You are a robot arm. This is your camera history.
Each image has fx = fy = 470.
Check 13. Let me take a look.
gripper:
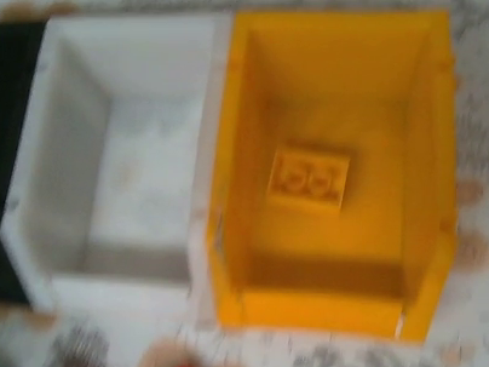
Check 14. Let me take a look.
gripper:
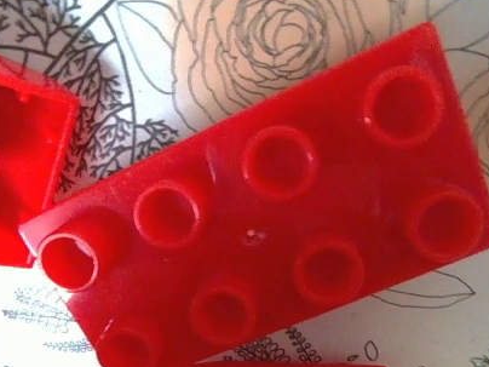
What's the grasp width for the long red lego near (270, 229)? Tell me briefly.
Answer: Roughly 3.1 cm.
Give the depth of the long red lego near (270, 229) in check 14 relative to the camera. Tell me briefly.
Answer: Around 6.6 cm.
